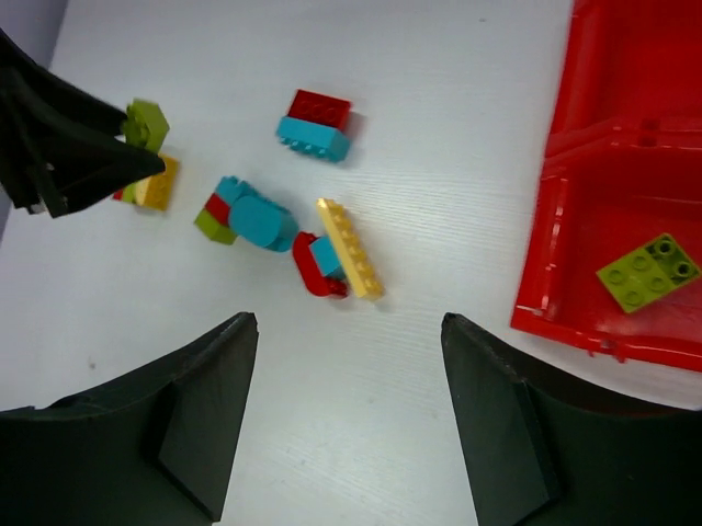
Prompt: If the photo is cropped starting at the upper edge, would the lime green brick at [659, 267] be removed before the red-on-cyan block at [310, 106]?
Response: no

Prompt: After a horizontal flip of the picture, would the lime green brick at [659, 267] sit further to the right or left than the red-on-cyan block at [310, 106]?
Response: left

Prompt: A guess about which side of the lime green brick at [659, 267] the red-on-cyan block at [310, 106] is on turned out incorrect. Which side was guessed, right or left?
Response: right

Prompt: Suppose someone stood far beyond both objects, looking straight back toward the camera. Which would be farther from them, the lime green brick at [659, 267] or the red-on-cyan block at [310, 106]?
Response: the lime green brick

